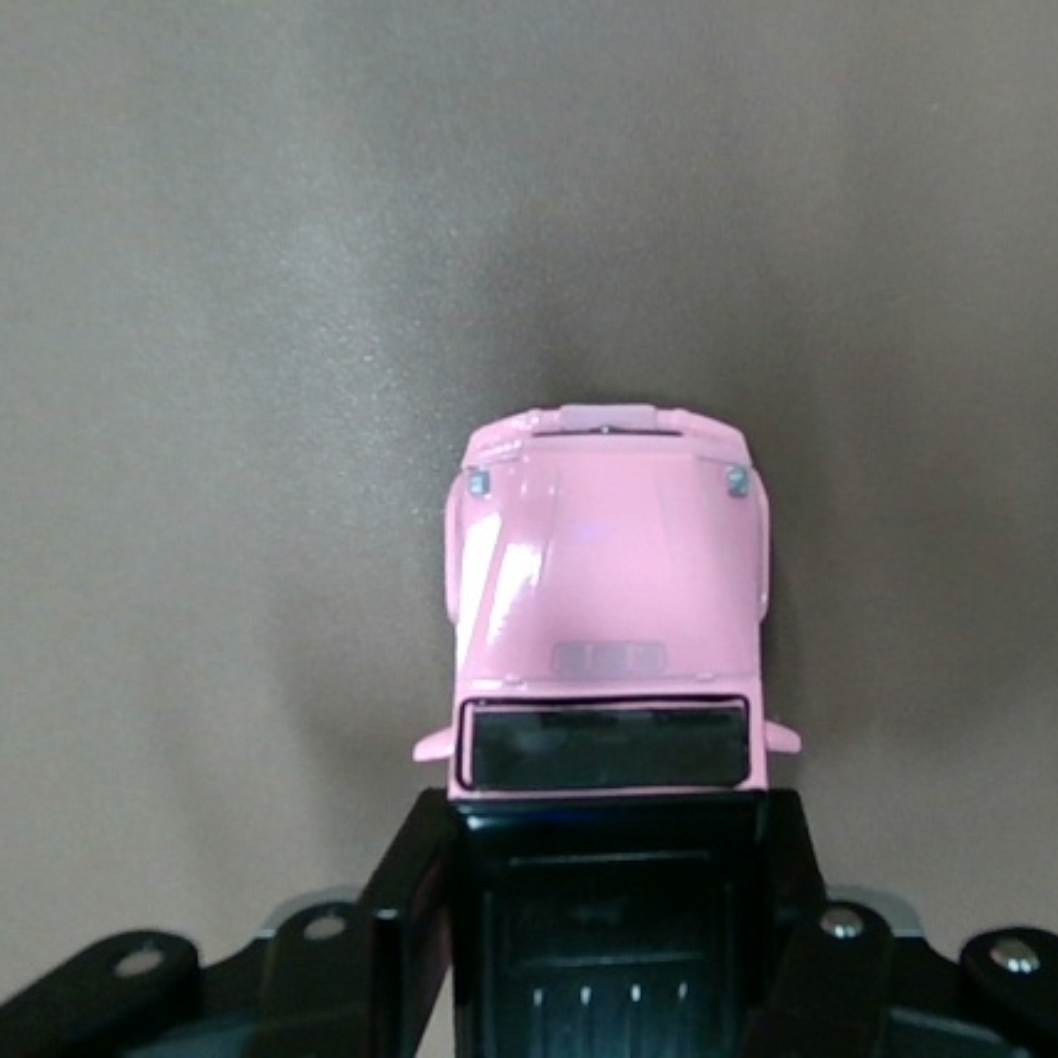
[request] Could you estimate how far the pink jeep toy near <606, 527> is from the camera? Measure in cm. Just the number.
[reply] 14
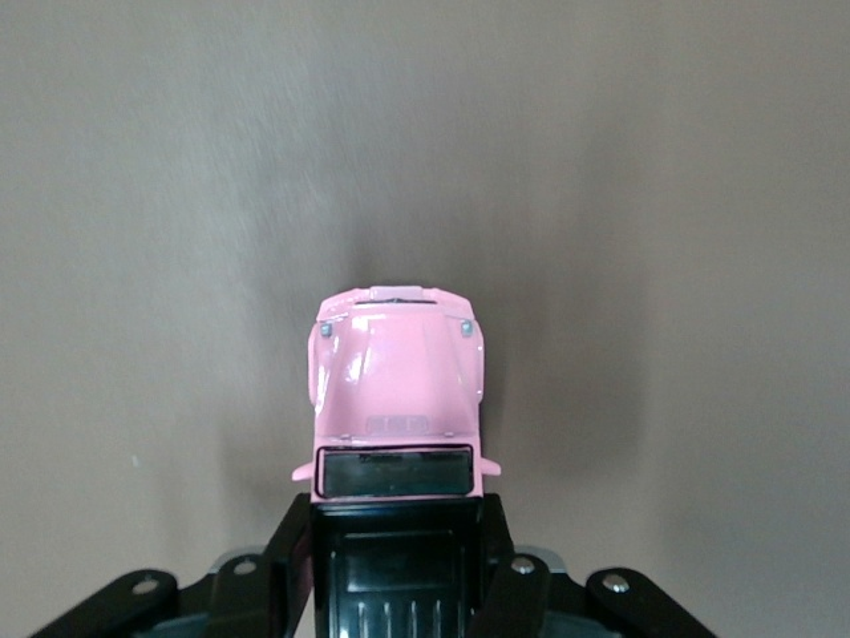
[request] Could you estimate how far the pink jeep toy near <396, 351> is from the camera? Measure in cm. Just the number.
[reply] 14
